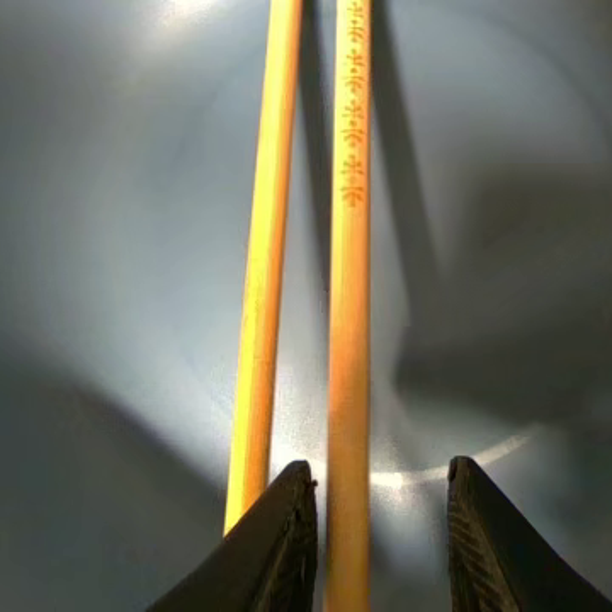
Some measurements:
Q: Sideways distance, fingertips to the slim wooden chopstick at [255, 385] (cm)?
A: 2.1 cm left
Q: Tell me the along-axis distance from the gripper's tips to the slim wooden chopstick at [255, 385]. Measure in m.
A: 0.016 m
